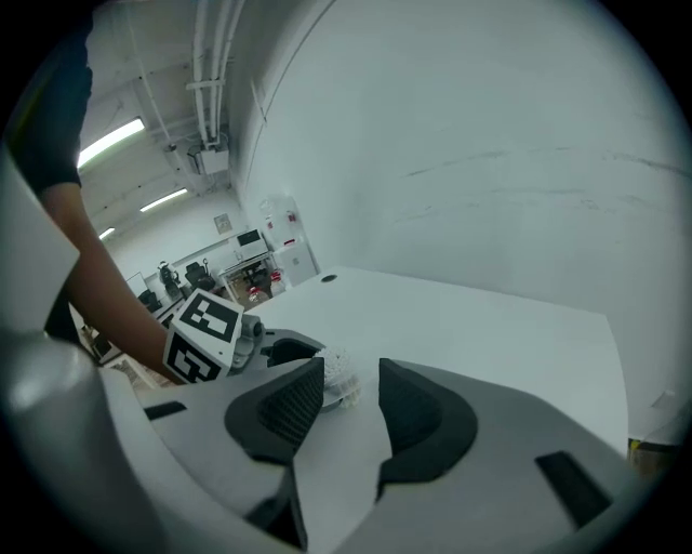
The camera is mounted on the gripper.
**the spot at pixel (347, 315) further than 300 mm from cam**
Yes.

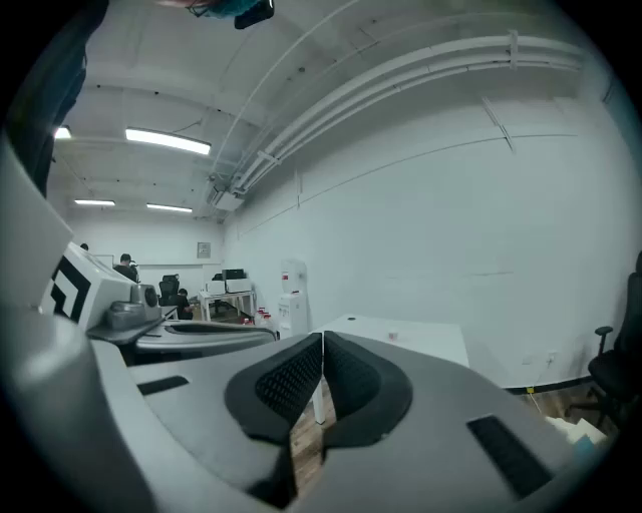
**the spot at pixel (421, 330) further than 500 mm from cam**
Yes.

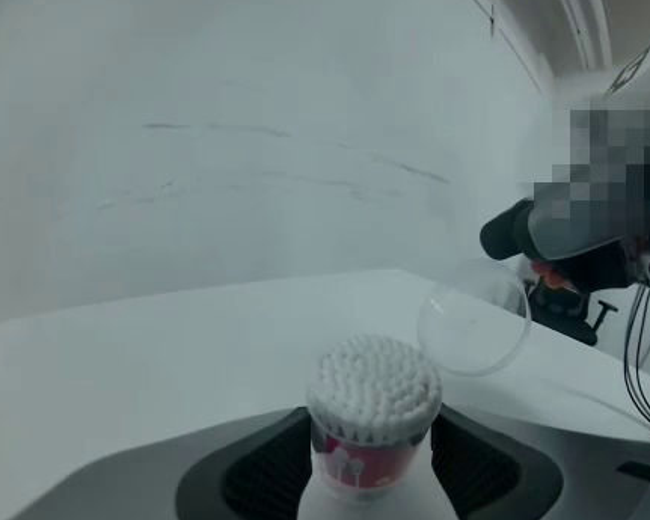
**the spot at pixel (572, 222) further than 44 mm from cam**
Yes.

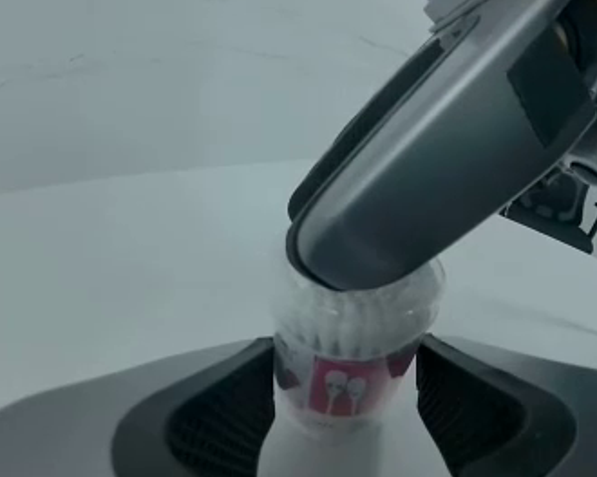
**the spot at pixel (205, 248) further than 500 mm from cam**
No.

